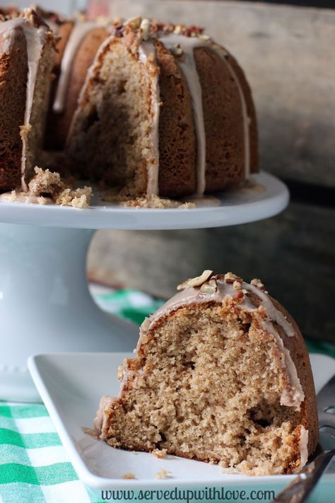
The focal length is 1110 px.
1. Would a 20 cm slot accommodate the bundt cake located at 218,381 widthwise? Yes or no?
yes
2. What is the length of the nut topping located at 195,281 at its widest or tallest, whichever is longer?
roughly 1.8 cm
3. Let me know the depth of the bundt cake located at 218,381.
roughly 51.7 cm
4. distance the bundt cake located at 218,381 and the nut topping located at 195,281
roughly 4.8 cm
